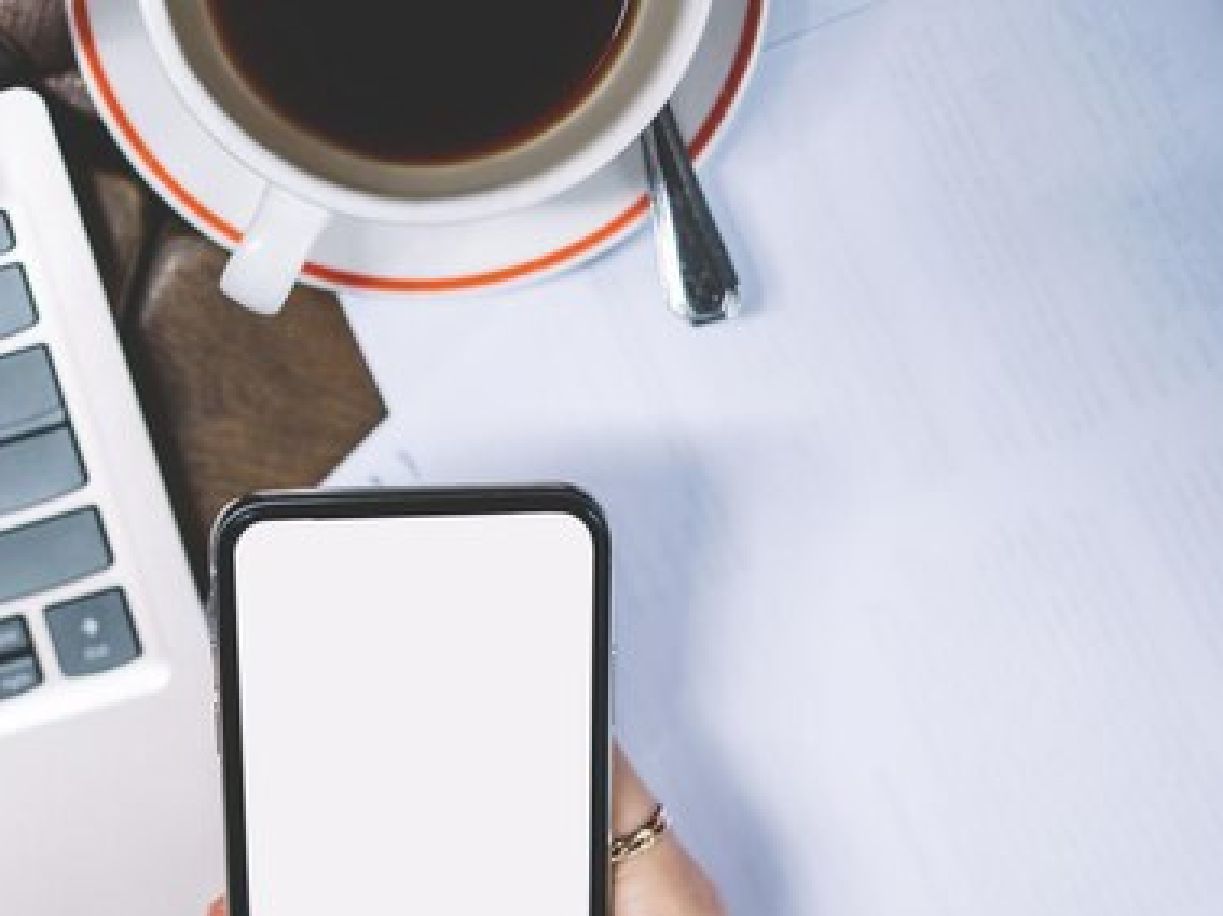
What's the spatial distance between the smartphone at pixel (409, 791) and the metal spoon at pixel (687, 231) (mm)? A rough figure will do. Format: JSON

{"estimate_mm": 148}

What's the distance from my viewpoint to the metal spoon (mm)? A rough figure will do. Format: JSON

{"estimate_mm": 595}

